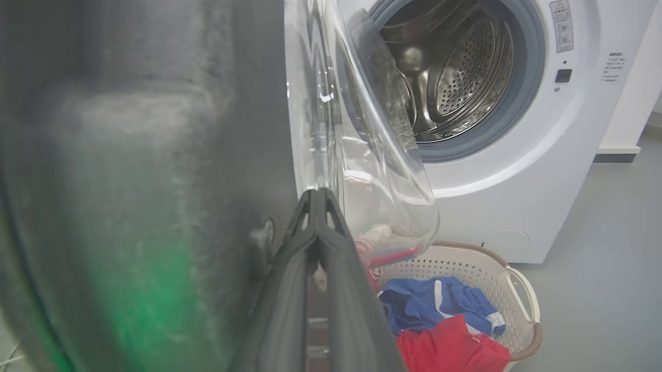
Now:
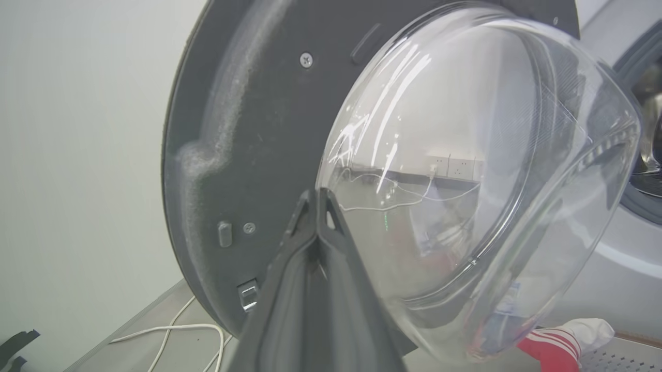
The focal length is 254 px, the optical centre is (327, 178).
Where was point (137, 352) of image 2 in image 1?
out of view
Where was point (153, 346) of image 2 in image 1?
out of view
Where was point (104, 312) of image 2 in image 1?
out of view
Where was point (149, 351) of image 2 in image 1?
out of view
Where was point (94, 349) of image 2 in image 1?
out of view
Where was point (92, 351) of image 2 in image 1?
out of view
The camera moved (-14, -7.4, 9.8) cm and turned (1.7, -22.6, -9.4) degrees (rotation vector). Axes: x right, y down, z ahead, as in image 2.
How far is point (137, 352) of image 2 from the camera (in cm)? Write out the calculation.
In image 1: out of view, so can't triangulate
Estimated depth ≈ 65.5 cm
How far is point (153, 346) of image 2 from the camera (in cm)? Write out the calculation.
In image 1: out of view, so can't triangulate
Estimated depth ≈ 66.8 cm
